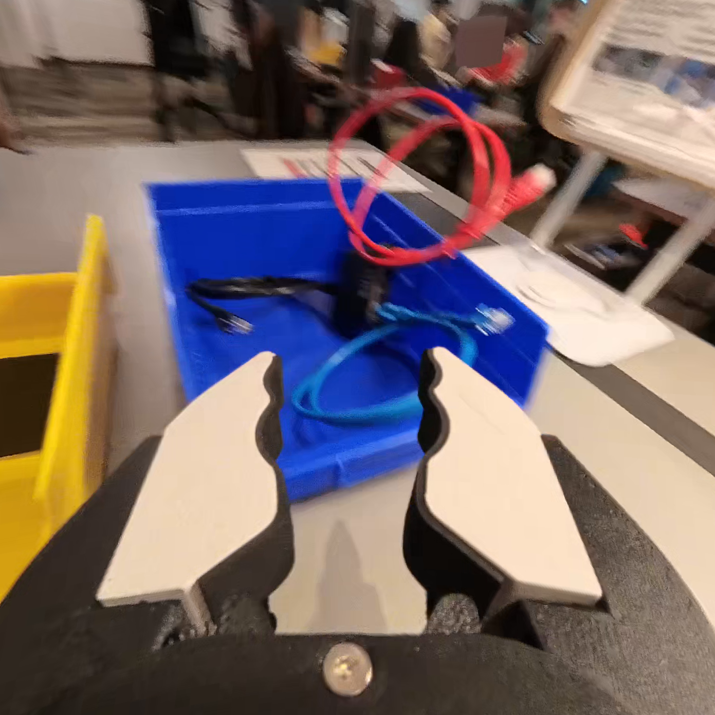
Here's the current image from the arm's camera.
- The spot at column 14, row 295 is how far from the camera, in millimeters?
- The camera is 320 mm from the spot at column 14, row 295.
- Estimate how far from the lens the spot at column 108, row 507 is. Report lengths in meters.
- Maybe 0.074 m.
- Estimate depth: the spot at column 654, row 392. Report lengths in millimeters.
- Approximately 384 mm.
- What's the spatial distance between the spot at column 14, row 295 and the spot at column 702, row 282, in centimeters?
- My estimate is 335.4 cm.
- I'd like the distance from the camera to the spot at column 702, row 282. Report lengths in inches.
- I'd say 102.9 in.
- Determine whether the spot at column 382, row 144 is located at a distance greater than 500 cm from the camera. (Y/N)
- N
